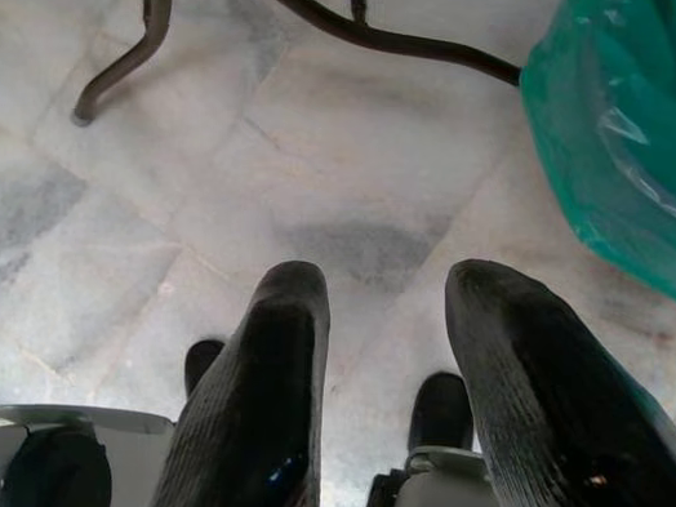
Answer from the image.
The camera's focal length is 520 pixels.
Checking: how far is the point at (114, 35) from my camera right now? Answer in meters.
about 0.780 m
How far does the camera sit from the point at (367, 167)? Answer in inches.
about 26.7 in
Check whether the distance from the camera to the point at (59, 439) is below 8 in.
no
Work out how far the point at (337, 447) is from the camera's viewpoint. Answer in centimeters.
about 63.5 cm
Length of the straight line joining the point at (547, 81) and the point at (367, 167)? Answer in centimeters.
about 29.2 cm
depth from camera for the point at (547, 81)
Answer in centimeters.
about 41.9 cm
